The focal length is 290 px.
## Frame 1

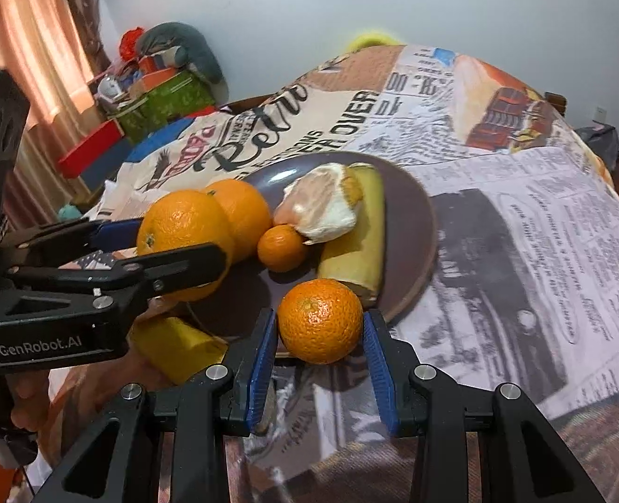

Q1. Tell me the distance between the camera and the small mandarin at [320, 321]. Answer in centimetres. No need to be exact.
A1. The camera is 10 centimeters from the small mandarin at [320, 321].

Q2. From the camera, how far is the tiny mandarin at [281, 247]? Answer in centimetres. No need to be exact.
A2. 18 centimeters, roughly.

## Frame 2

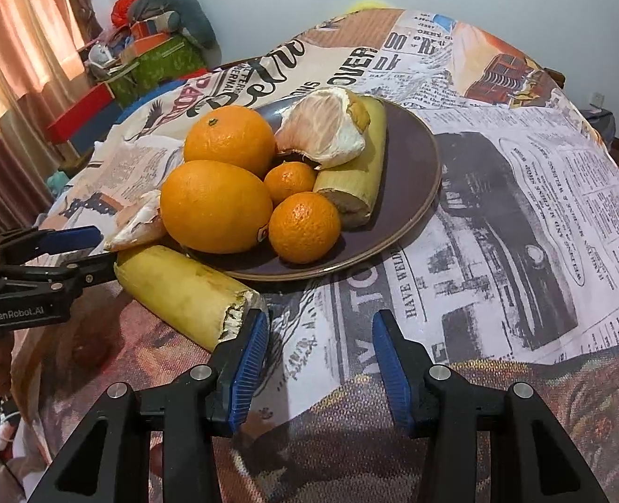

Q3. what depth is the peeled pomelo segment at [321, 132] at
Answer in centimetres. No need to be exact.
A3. 15 centimeters or so.

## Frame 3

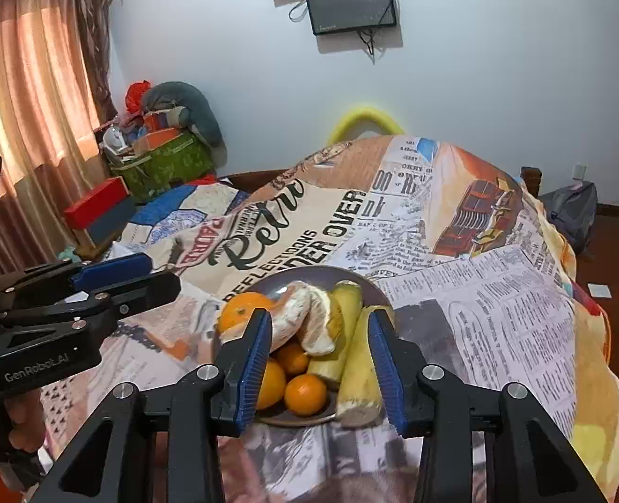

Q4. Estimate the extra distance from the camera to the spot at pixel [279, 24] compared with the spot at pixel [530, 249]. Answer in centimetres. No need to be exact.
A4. 79 centimeters farther.

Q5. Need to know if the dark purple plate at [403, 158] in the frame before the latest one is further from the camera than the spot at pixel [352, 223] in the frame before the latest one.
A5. yes

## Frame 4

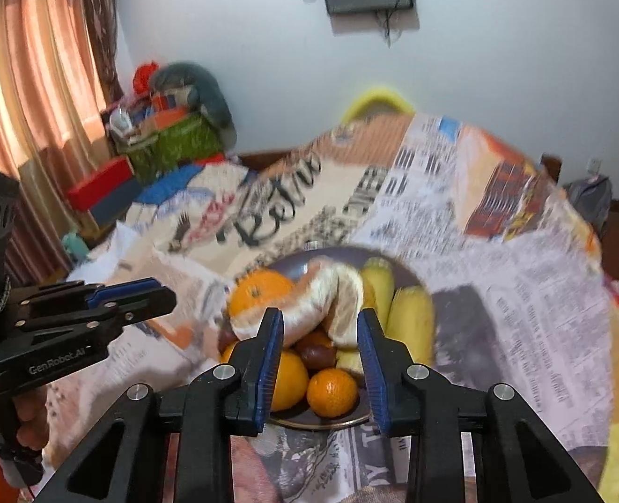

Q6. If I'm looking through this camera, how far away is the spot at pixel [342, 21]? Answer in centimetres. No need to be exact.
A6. 104 centimeters.

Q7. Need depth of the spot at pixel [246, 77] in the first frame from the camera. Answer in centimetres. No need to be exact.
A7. Roughly 141 centimeters.

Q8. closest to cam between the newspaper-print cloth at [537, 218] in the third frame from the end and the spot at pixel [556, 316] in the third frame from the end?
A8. The spot at pixel [556, 316] in the third frame from the end is in front.

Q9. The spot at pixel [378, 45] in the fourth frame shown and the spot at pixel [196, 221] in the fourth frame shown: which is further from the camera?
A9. The spot at pixel [378, 45] in the fourth frame shown is farther.

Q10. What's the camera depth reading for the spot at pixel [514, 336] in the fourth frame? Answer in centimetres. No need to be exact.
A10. 20 centimeters, roughly.

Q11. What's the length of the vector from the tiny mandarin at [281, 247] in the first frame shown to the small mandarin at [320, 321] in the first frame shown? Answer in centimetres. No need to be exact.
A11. It comes to 9 centimeters.

